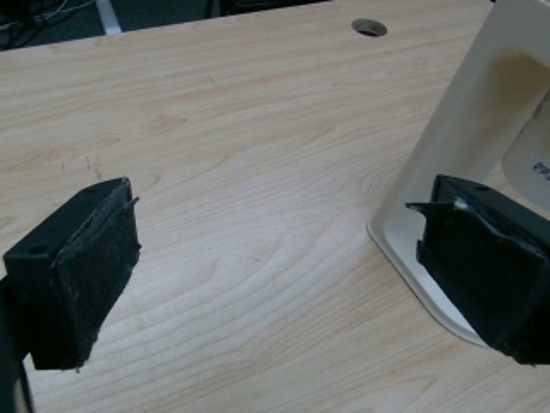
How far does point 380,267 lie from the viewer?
290 mm

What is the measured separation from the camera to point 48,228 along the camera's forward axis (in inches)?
2.95

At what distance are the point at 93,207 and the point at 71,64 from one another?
1.311 ft

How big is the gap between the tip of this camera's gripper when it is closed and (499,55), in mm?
141

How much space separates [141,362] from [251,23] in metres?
0.438

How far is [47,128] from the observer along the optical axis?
1.110ft

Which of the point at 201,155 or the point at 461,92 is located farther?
the point at 201,155

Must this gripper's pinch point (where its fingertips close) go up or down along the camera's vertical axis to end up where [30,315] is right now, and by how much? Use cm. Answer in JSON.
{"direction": "down", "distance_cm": 2.5}

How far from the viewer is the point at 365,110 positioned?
1.333ft

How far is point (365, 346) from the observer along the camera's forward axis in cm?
25.1

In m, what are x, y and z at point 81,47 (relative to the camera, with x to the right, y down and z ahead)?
(-0.226, -0.186, 0.423)

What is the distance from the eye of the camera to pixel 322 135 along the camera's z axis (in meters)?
0.374

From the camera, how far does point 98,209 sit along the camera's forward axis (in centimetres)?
8.4

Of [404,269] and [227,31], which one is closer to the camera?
[404,269]

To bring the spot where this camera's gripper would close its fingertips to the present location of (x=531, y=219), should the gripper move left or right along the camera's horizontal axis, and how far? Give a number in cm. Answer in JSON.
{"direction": "right", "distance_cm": 5.3}

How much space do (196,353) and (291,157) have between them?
0.631ft

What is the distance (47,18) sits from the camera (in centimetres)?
165.9

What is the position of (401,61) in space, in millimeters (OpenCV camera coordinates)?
(158, -183, 476)

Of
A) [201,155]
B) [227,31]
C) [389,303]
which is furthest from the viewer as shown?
[227,31]

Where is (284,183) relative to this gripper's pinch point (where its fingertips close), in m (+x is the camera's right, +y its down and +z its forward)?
(0.009, -0.016, 0.222)

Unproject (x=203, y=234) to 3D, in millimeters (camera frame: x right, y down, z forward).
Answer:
(-56, 22, 289)

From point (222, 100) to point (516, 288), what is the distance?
35.6cm

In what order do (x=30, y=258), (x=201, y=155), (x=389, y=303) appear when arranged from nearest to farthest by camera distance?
(x=30, y=258) < (x=389, y=303) < (x=201, y=155)

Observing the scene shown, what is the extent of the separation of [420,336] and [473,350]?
36 mm

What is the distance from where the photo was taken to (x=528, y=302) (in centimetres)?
7.2

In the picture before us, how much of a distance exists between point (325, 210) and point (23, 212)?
24.2cm
